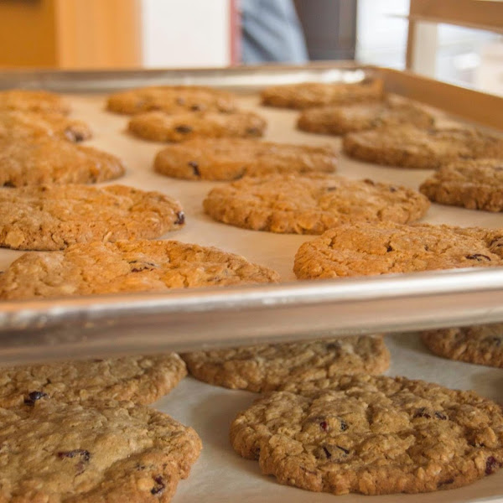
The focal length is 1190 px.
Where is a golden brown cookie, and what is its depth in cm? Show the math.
Location: (310, 203)
Endpoints: (203, 203), (427, 203)
Span in pixels = 427 - 203 = 224 px
Real span ~ 10.3 cm
Distance from the camera = focal length * real span / span in pixels = 1190 * 10.3 / 224 = 54.7 cm
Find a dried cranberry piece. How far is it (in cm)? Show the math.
Location: (75, 453)
Endpoints: (58, 453), (90, 454)
Span in pixels = sqrt((90 - 58)**2 + (454 - 453)**2) = 32 px
Real span ~ 1.1 cm
Distance from the camera = focal length * real span / span in pixels = 1190 * 1.1 / 32 = 40.9 cm
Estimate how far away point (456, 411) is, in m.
0.464
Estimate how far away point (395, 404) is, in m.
0.467
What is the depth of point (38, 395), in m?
0.468
